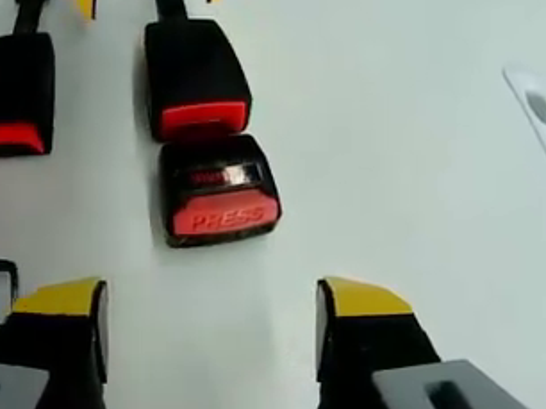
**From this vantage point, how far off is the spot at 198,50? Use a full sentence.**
The spot at 198,50 sits 18.5cm from the camera.

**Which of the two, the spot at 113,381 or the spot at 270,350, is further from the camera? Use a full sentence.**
Of the spot at 113,381 and the spot at 270,350, the one with the larger depth is the spot at 270,350.

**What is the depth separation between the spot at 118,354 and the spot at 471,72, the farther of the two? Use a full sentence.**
Measured from the camera, the spot at 471,72 sits behind the spot at 118,354 by 15.3cm.

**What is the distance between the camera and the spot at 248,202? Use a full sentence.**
From the viewpoint of this photo, the spot at 248,202 is 16.3cm away.

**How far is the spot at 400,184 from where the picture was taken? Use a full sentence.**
Measured from the camera, the spot at 400,184 is 22.4cm away.

